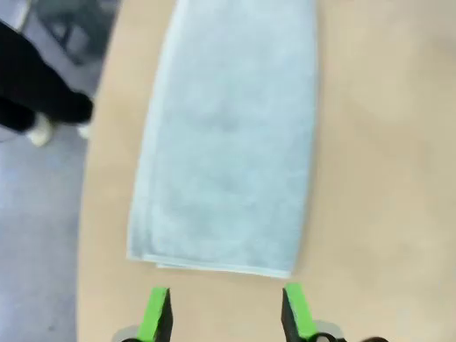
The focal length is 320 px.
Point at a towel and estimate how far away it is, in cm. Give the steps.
Position in the image: (219, 197)
Opposite edges: (146, 122), (312, 141)
Apparent span = √((312 − 146)² + (141 − 122)²) = 167 px
Physical span ≈ 19.0 cm
Distance = focal length × physical span / apparent span = 320 × 19.0 / 167 = 36.4 cm
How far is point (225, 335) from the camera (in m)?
0.342
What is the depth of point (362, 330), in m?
0.328
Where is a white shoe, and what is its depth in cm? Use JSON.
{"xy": [39, 133], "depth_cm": 122.9}
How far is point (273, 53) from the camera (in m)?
0.336
